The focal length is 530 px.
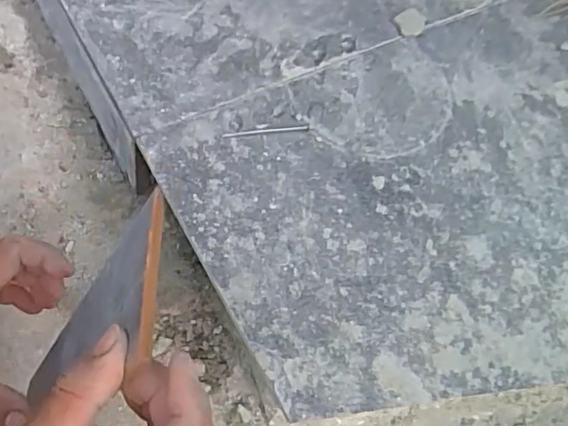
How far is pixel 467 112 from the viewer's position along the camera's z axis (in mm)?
531

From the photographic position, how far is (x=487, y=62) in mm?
570

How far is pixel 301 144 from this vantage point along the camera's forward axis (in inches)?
18.73

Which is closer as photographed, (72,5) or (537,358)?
(537,358)

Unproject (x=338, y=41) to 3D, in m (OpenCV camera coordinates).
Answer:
(0.050, -0.168, 0.548)

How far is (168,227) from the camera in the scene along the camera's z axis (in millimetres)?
521

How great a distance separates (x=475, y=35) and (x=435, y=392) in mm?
367

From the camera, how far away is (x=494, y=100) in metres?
0.54

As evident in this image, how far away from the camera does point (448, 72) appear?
551 millimetres

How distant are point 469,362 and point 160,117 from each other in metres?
0.31

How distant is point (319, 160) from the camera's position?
1.549ft

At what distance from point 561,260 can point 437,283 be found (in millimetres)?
107

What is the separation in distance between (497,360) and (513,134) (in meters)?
0.21

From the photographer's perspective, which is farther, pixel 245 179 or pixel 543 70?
pixel 543 70

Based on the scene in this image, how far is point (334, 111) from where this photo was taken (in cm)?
50.2

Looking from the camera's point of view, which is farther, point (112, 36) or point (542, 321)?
point (112, 36)

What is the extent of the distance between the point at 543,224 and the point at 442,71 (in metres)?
0.17

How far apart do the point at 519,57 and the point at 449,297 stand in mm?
280

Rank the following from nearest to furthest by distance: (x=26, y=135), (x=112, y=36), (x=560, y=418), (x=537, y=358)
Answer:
(x=537, y=358) < (x=112, y=36) < (x=26, y=135) < (x=560, y=418)

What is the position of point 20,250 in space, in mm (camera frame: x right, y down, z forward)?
(-159, 23, 300)

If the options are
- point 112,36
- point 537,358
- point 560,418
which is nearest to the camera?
point 537,358

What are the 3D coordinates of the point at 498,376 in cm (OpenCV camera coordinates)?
(14.8, 11.7, 41.3)

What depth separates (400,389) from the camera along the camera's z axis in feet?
1.29
